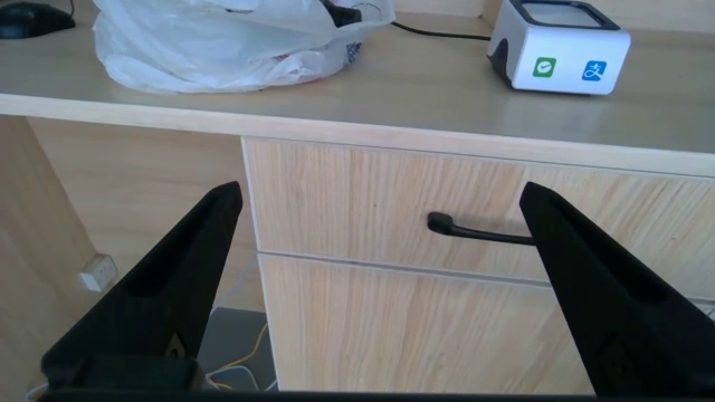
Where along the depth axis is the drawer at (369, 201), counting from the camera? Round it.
approximately 0.33 m
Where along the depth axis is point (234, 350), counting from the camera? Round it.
approximately 1.10 m
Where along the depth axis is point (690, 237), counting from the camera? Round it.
approximately 0.31 m
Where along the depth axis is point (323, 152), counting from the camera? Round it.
approximately 0.30 m
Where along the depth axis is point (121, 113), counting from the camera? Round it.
approximately 0.30 m
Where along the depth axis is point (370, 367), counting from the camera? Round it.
approximately 0.50 m
